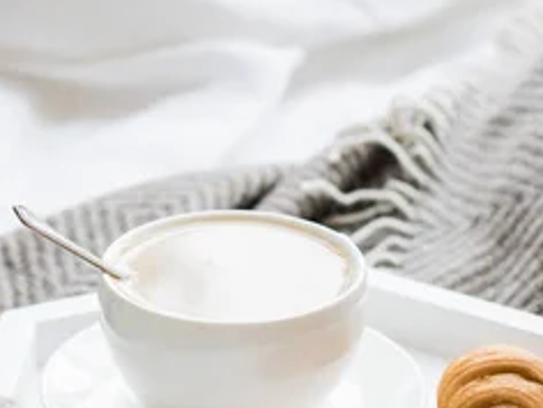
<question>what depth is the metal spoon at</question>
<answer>It's 43.9 inches away.</answer>
